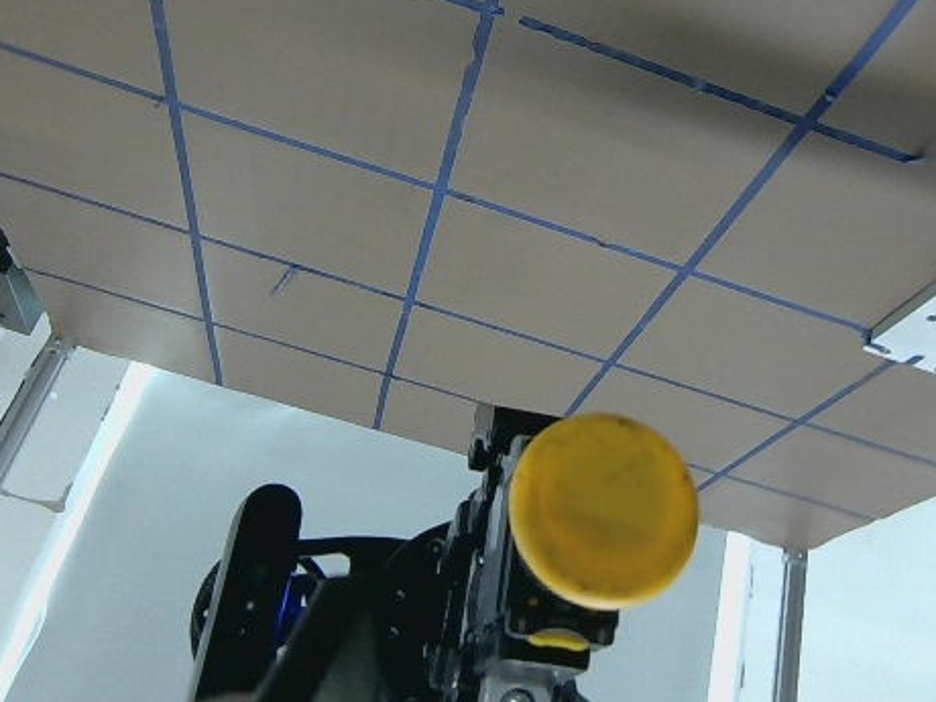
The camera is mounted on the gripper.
For the yellow button at (x=605, y=497), the width is 3.6 cm.
